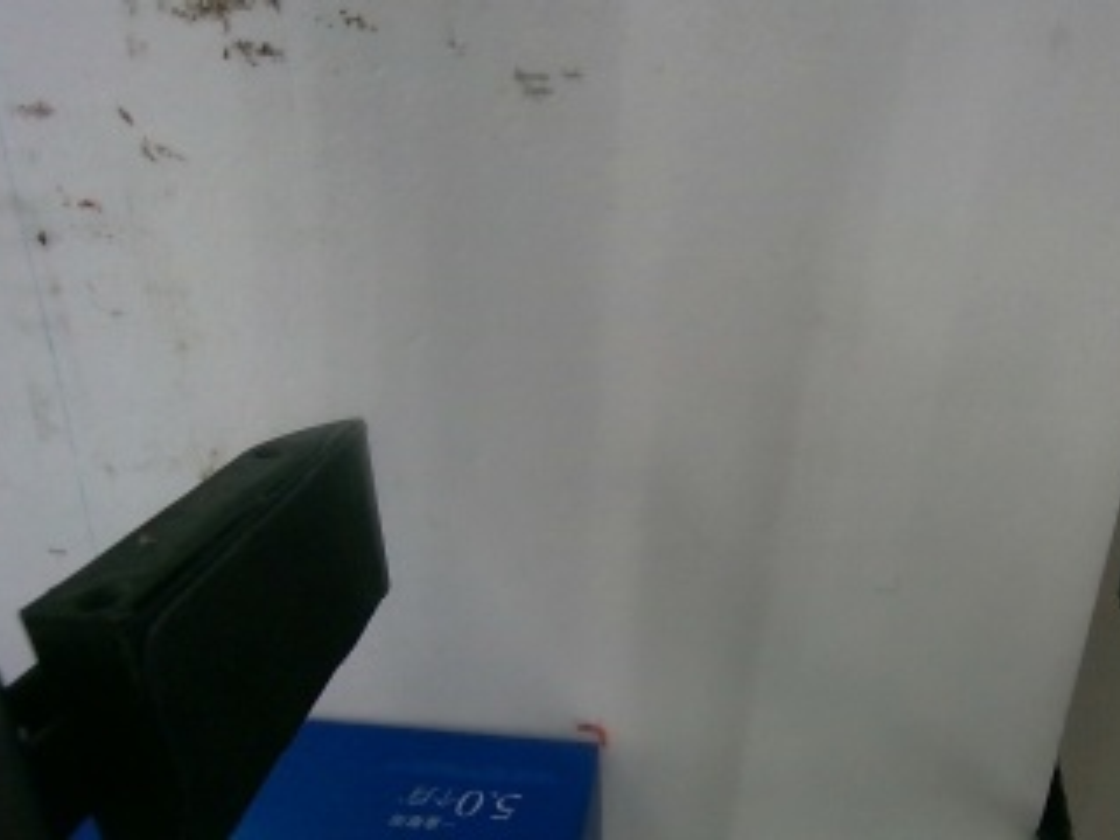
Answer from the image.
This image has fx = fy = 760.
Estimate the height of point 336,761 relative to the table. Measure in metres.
0.016 metres

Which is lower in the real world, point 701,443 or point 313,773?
point 701,443

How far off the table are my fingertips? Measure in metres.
0.089 metres

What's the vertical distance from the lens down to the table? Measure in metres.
0.196 metres

